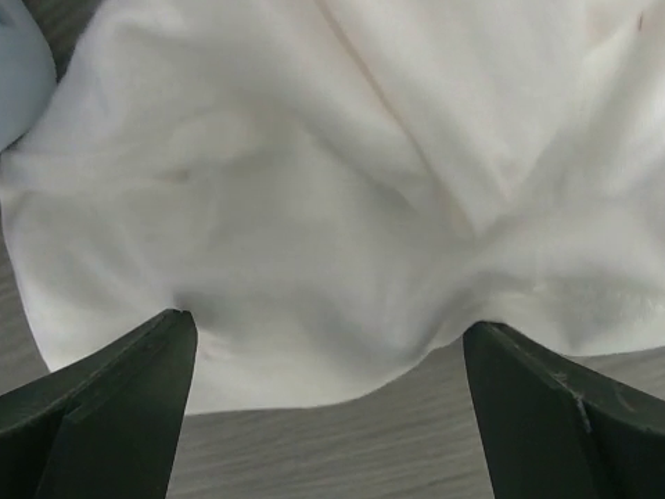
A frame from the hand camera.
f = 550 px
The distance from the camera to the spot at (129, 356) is 10.8cm.
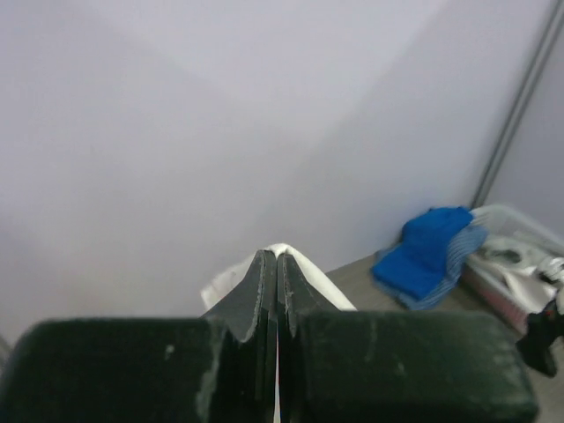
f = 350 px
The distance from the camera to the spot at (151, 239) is 63.2cm.
